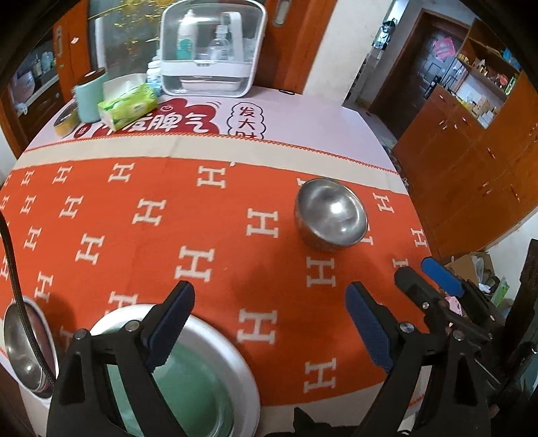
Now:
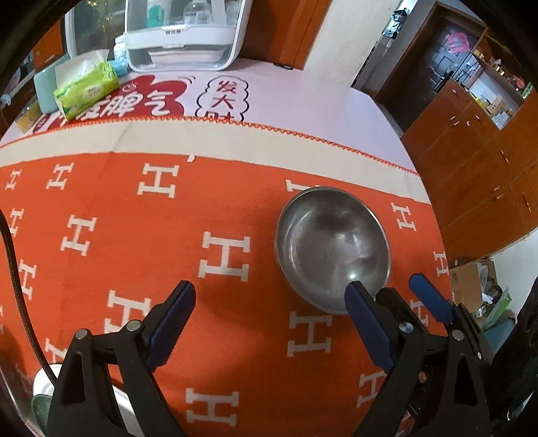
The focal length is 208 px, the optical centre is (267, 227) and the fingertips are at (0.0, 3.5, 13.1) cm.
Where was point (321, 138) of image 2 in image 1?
[319, 150]
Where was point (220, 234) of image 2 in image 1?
[258, 210]
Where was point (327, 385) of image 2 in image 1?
[336, 310]
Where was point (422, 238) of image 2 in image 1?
[400, 217]
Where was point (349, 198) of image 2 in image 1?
[337, 185]
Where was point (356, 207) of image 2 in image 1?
[342, 191]
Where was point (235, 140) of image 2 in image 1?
[261, 152]
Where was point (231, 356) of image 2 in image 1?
[270, 285]
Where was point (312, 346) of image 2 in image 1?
[323, 280]
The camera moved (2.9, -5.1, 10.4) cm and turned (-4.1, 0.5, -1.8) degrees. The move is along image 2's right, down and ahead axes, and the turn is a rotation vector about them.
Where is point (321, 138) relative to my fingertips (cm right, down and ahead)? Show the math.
Match in image 1: (319, 150)
Lens distortion: small
With the camera's turn undone = (319, 150) rotated by (4.1, -0.5, 1.8) degrees = (321, 134)
Parallax in y = 134 - 138 = -4 px, too small to triangulate
Depth by eye ≈ 27.8 cm
Right of the camera ≈ 7.9 cm
Down from the camera ≈ -13.0 cm
From the fingertips = (right, down, depth) - fingertips = (7.9, -13.0, 27.8) - (0.0, 3.5, 13.1) = (7.9, -16.5, 14.7) cm
Between the fingers? no
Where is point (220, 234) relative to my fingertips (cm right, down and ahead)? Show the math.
Match in image 1: (258, 210)
Lens distortion: small
With the camera's turn undone = (258, 210) rotated by (4.1, -0.5, 1.8) degrees = (257, 195)
Parallax in y = 195 - 234 = -39 px
Pixels from centre = 195 - 227 = -32 px
Depth = (focal length * move down - pixels from centre * move ahead) / parallax = (208 * (-5.1) - (-32) * 10.4) / (-39) = (-1060.8 - (-332.8)) / (-39) = -728 / (-39) = 18.7 cm
Right of the camera = (x - centre x) * depth / focal length = (220 - 267) * 18.7 / 208 = -4.2 cm
Down from the camera = (y - centre y) * depth / focal length = (234 - 227) * 18.7 / 208 = 0.6 cm
From the fingertips = (right, down, depth) - fingertips = (-4.2, 0.6, 18.7) - (0.0, 3.5, 13.1) = (-4.2, -2.9, 5.6) cm
Between the fingers? no
